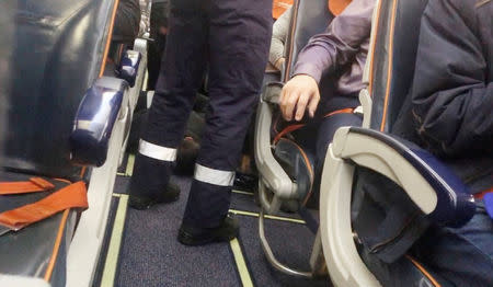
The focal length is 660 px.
### What's the distance from my viewpoint to the seat armrest at [410, 173]?
Roughly 4.8 feet.

### What's the distance from my viewpoint to the shirt cuff?
Roughly 7.1 feet.

### What's the distance from my viewpoint to the surface at [477, 167]?
Roughly 5.3 feet.

### What's the distance from my viewpoint to the surface at [396, 213]?
Roughly 5.1 feet.

